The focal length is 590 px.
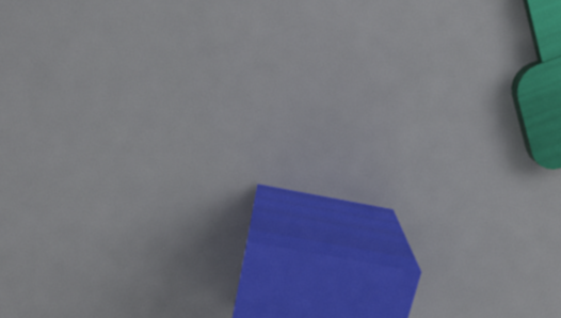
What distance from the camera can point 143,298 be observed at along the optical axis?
0.370 ft

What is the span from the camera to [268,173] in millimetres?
106

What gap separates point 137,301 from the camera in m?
0.113

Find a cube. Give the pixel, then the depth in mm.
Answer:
(319, 302), 84 mm

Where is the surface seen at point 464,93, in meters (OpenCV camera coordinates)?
(0.032, -0.011, 0.101)

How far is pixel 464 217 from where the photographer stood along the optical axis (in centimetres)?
10.7

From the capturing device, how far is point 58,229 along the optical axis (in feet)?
0.359

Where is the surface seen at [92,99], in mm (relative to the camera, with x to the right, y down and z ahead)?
(-31, -10, 103)

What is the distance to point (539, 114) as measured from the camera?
0.323 feet

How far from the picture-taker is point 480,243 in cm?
10.9

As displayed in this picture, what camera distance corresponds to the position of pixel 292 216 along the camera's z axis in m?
0.094
